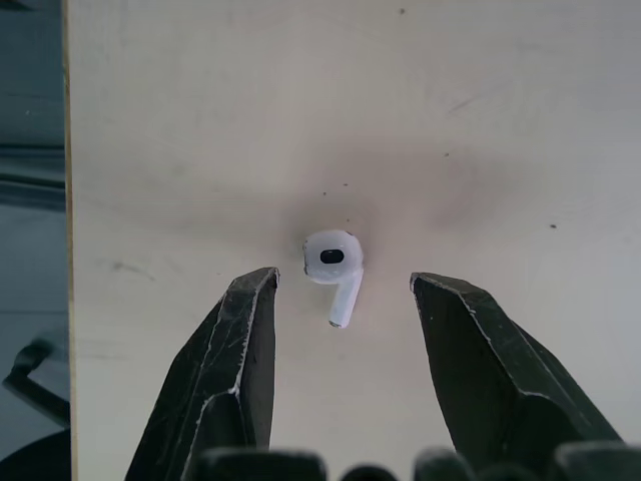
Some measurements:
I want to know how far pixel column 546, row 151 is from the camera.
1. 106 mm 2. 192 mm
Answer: 1
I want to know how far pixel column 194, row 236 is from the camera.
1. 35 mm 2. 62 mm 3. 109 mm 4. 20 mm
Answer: 3
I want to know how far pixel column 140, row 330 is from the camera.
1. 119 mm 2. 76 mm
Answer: 1
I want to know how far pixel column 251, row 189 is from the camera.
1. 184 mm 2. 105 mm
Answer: 2
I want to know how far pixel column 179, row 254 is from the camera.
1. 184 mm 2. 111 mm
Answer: 2
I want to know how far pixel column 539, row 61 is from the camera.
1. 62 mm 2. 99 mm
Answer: 2
